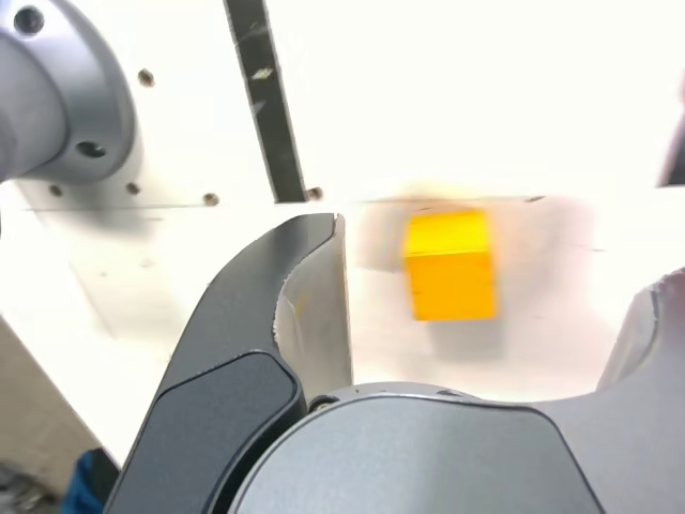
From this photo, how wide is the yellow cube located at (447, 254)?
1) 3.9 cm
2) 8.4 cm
1) 3.9 cm
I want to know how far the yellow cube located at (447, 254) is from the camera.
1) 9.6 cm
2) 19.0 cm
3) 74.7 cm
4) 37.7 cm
2) 19.0 cm
